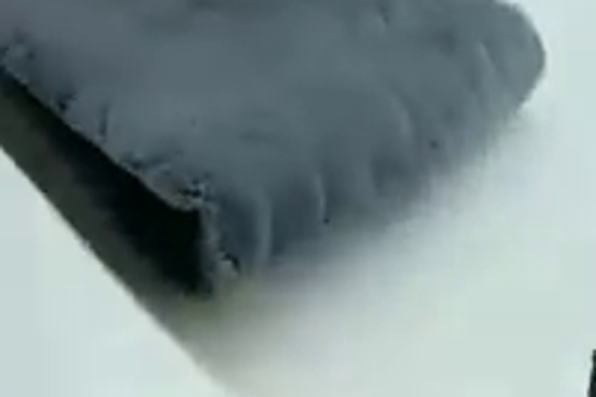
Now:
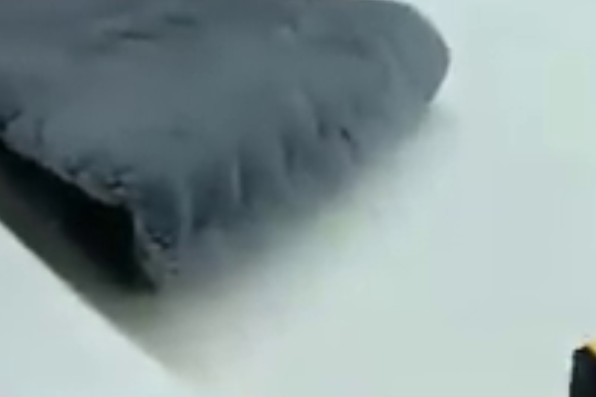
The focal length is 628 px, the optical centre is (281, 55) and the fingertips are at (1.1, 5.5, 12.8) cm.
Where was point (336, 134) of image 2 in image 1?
[432, 145]
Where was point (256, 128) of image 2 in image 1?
[349, 137]
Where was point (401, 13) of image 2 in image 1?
[496, 8]
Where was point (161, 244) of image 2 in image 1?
[234, 261]
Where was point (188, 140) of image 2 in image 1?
[267, 146]
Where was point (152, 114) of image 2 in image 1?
[227, 104]
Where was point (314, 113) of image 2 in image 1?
[411, 122]
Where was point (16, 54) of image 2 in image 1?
[80, 24]
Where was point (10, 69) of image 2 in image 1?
[73, 44]
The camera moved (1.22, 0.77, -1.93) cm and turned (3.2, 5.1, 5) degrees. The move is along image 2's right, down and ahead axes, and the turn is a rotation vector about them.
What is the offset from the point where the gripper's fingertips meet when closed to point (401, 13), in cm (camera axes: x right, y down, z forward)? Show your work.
Same point in image 1: (496, 8)
Lens distortion: too large to triangulate
Estimated depth ≈ 27.9 cm
Right of the camera = (x - centre x) × depth / focal length = (401 - 281) × 27.9 / 628 = 5.3 cm
Down from the camera = (y - centre y) × depth / focal length = (13 - 55) × 27.9 / 628 = -1.9 cm
Offset = (right, down, depth) - fingertips = (5.3, -1.9, 27.9) - (1.1, 5.5, 12.8) = (4.2, -7.4, 15.1) cm
Is that point where the fingertips would close? no
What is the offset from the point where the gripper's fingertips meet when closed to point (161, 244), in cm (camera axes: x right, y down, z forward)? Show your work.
Same point in image 1: (234, 261)
Lens distortion: small
Without the rotation = (234, 261) rotated by (-3.2, -5.1, -5) degrees = (196, 309)
Disparity in y = 309 - 244 = 65 px
Pixels from centre = 309 - 55 = 254 px
Depth = (focal length × move down - pixels from centre × move ahead) / disparity = (628 × 0.77 - 254 × (-1.93)) / 65 = (483.56 - (-490.22)) / 65 = 973.78 / 65 = 15.0 cm
Right of the camera ≈ -3.0 cm
Down from the camera ≈ 4.7 cm
Offset = (right, down, depth) - fingertips = (-3.0, 4.7, 15.0) - (1.1, 5.5, 12.8) = (-4.1, -0.8, 2.2) cm
Is that point where the fingertips would close? no
